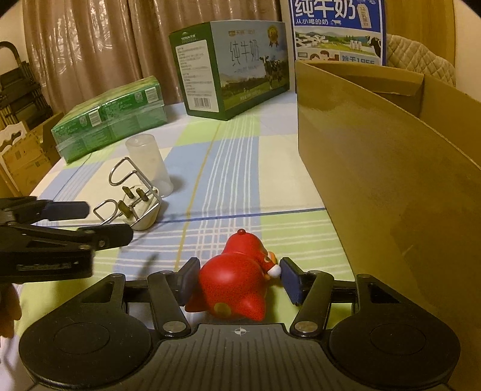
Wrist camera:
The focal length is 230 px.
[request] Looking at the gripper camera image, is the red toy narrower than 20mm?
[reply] No.
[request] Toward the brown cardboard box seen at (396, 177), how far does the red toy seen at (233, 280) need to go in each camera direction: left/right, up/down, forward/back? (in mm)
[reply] Right 78mm, up 52mm, back 25mm.
